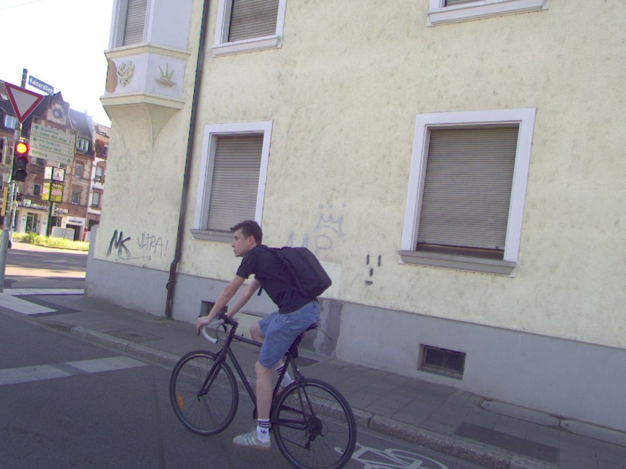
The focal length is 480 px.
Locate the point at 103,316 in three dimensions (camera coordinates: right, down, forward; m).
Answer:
(-3.78, 1.43, 8.32)

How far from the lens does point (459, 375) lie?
8.87 metres

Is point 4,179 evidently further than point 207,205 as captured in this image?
Yes

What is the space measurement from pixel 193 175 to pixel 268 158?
1725mm

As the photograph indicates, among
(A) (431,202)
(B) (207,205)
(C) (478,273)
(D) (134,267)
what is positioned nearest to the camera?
(C) (478,273)

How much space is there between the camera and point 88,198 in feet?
213

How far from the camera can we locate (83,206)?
6438cm

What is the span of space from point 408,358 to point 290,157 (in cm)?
360

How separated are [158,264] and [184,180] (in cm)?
167

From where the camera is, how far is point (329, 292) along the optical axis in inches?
137

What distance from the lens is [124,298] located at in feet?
31.1

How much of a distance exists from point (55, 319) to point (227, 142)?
426 cm

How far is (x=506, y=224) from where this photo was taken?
6.45 m

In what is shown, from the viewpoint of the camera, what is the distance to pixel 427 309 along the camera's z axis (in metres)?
6.69

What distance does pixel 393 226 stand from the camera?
7030mm

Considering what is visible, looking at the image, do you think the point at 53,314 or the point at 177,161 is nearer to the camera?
the point at 53,314

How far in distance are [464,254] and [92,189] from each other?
6782cm

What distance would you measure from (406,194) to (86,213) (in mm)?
66604

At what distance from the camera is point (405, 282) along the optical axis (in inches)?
270

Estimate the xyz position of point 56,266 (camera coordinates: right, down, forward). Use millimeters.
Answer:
(-10484, 1239, 18824)

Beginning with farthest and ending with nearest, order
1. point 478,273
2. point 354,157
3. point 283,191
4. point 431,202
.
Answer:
point 283,191 → point 354,157 → point 431,202 → point 478,273

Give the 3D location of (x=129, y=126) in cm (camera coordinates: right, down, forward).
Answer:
(-379, -214, 973)

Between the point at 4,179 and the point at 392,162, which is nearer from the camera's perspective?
the point at 392,162
